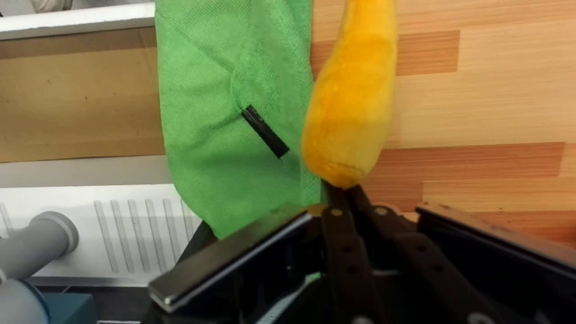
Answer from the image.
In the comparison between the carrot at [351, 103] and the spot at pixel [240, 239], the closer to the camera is the spot at pixel [240, 239].
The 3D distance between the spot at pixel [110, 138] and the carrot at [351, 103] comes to 38.4 cm.
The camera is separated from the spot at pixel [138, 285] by 38.1 cm.
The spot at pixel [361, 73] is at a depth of 15.1 cm.
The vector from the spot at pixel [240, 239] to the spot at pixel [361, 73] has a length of 9.3 cm.
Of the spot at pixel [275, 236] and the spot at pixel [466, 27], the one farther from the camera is the spot at pixel [466, 27].
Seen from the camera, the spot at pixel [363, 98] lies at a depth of 14.9 cm.
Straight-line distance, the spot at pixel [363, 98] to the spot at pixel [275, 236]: 7.6 cm.
